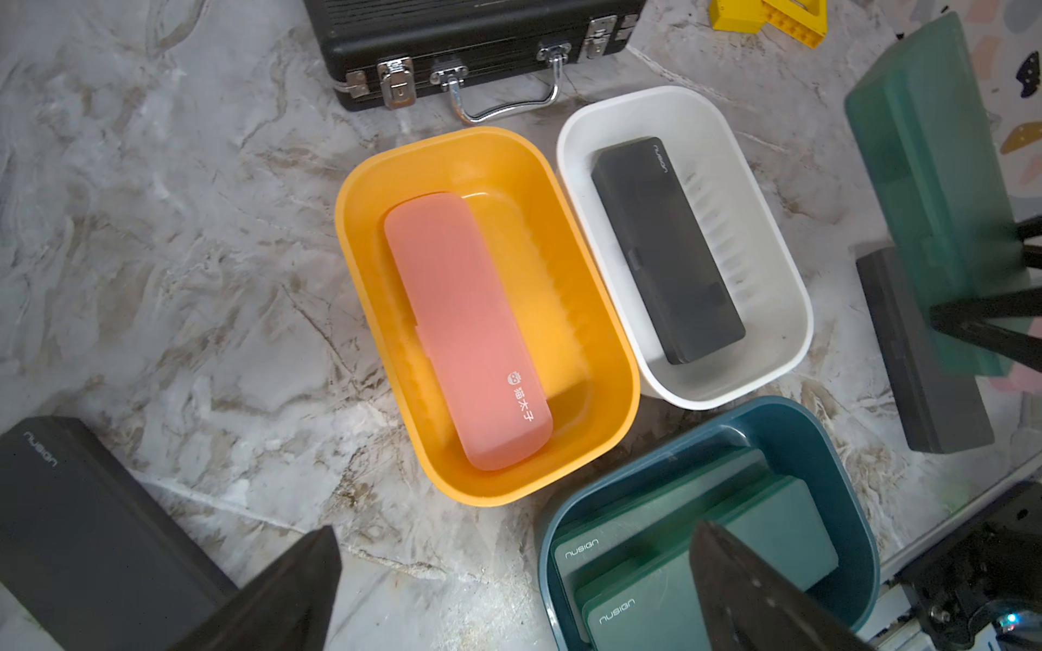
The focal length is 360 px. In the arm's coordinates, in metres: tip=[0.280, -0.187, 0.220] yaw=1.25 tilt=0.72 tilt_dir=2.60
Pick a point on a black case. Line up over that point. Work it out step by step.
Black case: pixel (494, 34)
Going straight down, the gripper lands at: (470, 470)
Error right in the picture ≈ 0.010 m
Error up in the picture ≈ 0.330 m
Picture right, in the arm's axes = (cos(yaw), sin(yaw)) = (cos(1.25), sin(1.25)) = (0.315, 0.949)
Picture up, in the arm's axes = (-sin(yaw), cos(yaw)) = (-0.949, 0.315)
Move = error right × picture right + error up × picture up = 0.010 × (0.315, 0.949) + 0.330 × (-0.949, 0.315) = (-0.310, 0.113) m
Goal = tip + move = (0.280, -0.187) + (-0.310, 0.113) = (-0.030, -0.074) m
Distance to move = √((-0.310)² + 0.113²) = 0.330 m
Already lined up (within 0.02 m)? 0.330 ≥ 0.02, so no
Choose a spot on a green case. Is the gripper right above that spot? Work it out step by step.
Green case: pixel (595, 541)
Going straight down, the gripper lands at: (470, 470)
Error right in the picture ≈ 0.093 m
Error up in the picture ≈ -0.049 m
Picture right, in the arm's axes = (cos(yaw), sin(yaw)) = (cos(1.25), sin(1.25)) = (0.315, 0.949)
Picture up, in the arm's axes = (-sin(yaw), cos(yaw)) = (-0.949, 0.315)
Move = error right × picture right + error up × picture up = 0.093 × (0.315, 0.949) + (-0.049) × (-0.949, 0.315) = (0.076, 0.073) m
Goal = tip + move = (0.280, -0.187) + (0.076, 0.073) = (0.356, -0.114) m
Distance to move = √(0.076² + 0.073²) = 0.105 m
Lined up (within 0.02 m)? 0.105 ≥ 0.02, so no
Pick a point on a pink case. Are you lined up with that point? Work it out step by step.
Pink case: pixel (468, 331)
Going straight down, the gripper lands at: (470, 470)
Error right in the picture ≈ -0.004 m
Error up in the picture ≈ 0.098 m
Picture right, in the arm's axes = (cos(yaw), sin(yaw)) = (cos(1.25), sin(1.25)) = (0.315, 0.949)
Picture up, in the arm's axes = (-sin(yaw), cos(yaw)) = (-0.949, 0.315)
Move = error right × picture right + error up × picture up = -0.004 × (0.315, 0.949) + 0.098 × (-0.949, 0.315) = (-0.094, 0.027) m
Goal = tip + move = (0.280, -0.187) + (-0.094, 0.027) = (0.186, -0.160) m
Distance to move = √((-0.094)² + 0.027²) = 0.098 m
Lined up (within 0.02 m)? 0.098 ≥ 0.02, so no
